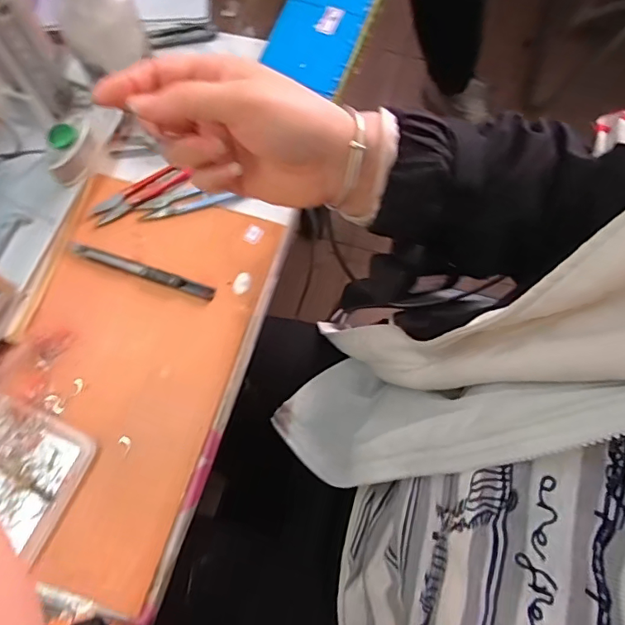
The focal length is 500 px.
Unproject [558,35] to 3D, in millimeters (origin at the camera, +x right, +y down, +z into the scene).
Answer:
(650, -730, 1329)

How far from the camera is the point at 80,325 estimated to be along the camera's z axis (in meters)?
0.417

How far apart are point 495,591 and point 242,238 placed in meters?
0.325

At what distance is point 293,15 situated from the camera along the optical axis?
0.499m

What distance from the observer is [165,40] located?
51.7 cm

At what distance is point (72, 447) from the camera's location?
38.6cm

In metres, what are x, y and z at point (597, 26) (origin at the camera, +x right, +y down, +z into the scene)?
(0.733, -0.735, 1.295)

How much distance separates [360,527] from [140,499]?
16.8 cm

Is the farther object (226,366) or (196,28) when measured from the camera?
(196,28)

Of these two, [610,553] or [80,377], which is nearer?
[610,553]

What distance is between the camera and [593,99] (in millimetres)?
1298

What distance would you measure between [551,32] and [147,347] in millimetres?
1418

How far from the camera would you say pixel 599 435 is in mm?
214

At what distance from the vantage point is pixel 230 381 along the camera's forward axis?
406mm

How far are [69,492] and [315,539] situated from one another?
266 mm

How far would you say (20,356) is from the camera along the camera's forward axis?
40.6cm

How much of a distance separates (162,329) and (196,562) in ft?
0.732

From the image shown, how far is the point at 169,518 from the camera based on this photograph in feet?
1.239

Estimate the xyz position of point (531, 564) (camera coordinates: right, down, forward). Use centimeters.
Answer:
(10.1, 11.6, 23.2)

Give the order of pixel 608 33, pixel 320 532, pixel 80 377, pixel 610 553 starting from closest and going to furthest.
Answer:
1. pixel 610 553
2. pixel 80 377
3. pixel 320 532
4. pixel 608 33

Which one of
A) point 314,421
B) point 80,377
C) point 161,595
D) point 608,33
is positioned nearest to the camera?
point 161,595

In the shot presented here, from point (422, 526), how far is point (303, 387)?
0.202 meters

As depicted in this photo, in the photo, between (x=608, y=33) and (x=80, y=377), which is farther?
(x=608, y=33)
